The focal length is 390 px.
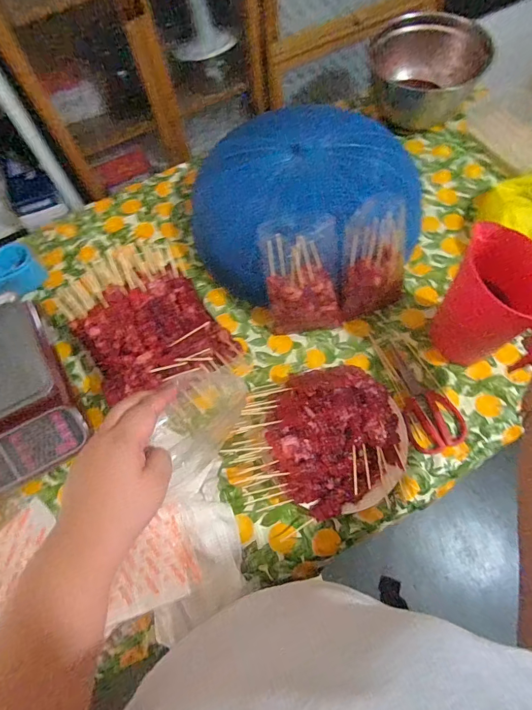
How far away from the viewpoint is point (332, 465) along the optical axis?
2.025 ft

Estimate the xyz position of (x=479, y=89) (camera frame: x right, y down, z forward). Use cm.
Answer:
(50.7, -62.8, 92.0)

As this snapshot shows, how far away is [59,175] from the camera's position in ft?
3.200

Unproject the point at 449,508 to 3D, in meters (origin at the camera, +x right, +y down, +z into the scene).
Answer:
(0.595, 0.498, 1.260)

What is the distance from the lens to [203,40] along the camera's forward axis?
1.007m

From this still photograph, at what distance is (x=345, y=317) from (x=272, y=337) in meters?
0.150

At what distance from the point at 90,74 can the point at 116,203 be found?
1.014 ft

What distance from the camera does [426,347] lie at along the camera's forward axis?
2.490ft

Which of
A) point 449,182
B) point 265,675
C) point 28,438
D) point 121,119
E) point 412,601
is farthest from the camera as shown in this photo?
point 412,601

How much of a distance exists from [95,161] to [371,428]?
101.7 centimetres

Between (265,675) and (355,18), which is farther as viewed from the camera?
(355,18)

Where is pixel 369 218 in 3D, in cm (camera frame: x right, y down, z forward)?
(17.2, -22.8, 64.8)

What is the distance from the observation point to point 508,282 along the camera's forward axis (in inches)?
23.65

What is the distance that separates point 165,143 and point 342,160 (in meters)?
0.617

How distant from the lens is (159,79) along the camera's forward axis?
976 mm

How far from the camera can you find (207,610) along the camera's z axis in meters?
0.573

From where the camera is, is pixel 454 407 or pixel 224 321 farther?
pixel 224 321

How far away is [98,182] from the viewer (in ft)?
3.670

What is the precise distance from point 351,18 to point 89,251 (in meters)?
0.956

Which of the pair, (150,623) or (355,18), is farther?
(355,18)

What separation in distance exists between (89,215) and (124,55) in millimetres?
385

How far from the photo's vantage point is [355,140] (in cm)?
75.9

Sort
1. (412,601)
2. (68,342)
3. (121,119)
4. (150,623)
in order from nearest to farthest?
(150,623) → (68,342) → (121,119) → (412,601)
